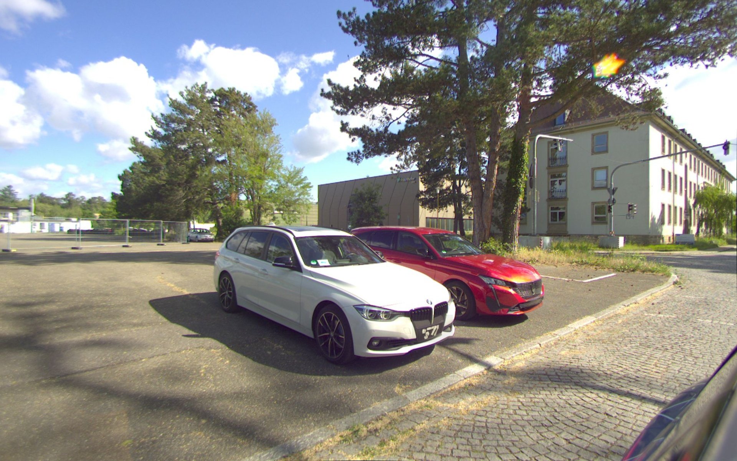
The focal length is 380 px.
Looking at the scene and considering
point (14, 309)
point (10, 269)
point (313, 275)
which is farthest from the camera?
point (10, 269)

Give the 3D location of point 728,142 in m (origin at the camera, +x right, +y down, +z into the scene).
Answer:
(23.72, -5.24, 24.75)

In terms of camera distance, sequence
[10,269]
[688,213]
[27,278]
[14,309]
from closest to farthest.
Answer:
[14,309] → [27,278] → [10,269] → [688,213]

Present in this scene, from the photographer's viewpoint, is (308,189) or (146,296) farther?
(308,189)

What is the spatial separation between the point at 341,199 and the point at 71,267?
6124 centimetres

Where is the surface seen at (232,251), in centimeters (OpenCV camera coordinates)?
(-227, 42, 661)

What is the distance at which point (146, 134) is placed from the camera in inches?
1759

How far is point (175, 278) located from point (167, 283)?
2.26 ft

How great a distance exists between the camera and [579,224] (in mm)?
40441

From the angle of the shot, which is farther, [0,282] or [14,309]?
[0,282]

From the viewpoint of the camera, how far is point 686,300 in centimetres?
847

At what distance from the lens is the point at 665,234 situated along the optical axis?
126 ft

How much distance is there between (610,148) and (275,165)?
114ft

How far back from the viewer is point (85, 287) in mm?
8050

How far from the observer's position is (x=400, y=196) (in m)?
60.4

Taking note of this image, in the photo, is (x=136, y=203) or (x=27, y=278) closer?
(x=27, y=278)

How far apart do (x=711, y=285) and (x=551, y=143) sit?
35.7m

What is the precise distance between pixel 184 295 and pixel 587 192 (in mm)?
42287

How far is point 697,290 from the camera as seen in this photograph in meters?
9.67

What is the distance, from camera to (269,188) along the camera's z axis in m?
46.3

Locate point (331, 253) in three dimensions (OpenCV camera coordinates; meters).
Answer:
(-0.54, 0.44, 6.47)

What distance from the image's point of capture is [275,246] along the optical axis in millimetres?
5784

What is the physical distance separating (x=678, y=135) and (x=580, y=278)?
145 ft
